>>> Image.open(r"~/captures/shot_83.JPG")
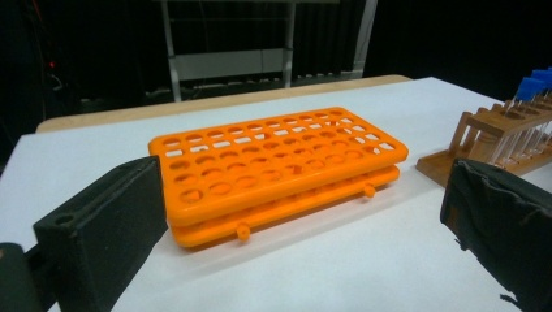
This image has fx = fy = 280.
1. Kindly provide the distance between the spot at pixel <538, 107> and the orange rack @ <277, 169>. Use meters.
Somewhere around 0.299 m.
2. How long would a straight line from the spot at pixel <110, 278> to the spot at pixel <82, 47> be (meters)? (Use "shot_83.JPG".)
Roughly 2.010 m in a straight line.
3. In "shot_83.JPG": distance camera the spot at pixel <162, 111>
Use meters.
It's 0.493 m away.
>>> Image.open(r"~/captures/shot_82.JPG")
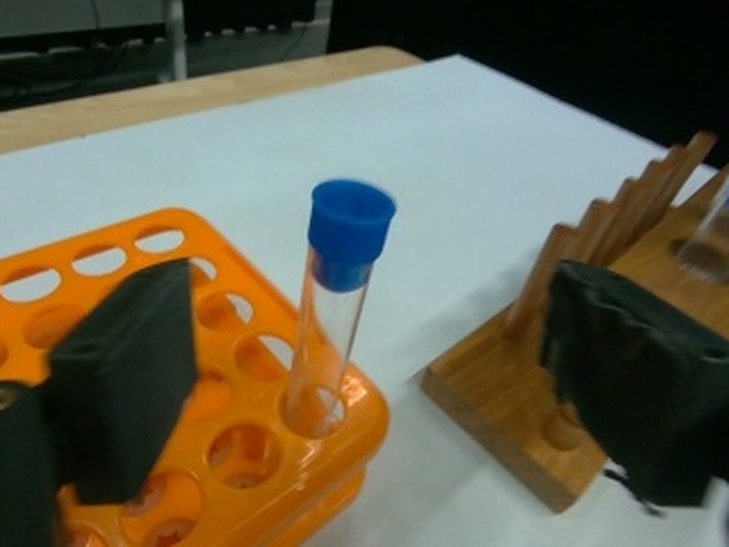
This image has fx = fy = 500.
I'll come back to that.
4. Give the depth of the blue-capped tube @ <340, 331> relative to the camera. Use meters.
0.112 m, roughly.
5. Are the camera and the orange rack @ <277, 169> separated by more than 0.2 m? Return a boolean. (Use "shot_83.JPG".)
True
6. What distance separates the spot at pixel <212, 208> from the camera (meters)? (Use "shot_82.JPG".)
The camera is 0.273 m from the spot at pixel <212, 208>.
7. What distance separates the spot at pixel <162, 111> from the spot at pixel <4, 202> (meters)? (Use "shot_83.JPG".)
They're about 0.265 m apart.
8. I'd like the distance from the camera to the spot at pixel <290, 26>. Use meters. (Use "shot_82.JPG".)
Approximately 2.439 m.
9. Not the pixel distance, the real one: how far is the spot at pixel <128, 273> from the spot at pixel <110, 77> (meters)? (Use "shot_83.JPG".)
That's roughly 1.902 m.
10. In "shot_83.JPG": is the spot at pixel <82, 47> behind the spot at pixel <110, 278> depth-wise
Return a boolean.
True
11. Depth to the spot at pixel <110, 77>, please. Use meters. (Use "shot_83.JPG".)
Roughly 1.649 m.
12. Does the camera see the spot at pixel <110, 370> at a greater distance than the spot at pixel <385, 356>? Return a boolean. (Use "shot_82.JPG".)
False
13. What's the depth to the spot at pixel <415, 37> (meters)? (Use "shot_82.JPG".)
It's 1.246 m away.
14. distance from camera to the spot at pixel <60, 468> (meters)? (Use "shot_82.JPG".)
The depth is 0.064 m.
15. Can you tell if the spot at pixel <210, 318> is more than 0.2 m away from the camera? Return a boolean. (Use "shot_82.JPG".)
False
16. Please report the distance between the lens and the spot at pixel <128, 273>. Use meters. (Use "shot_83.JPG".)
0.069 m, roughly.
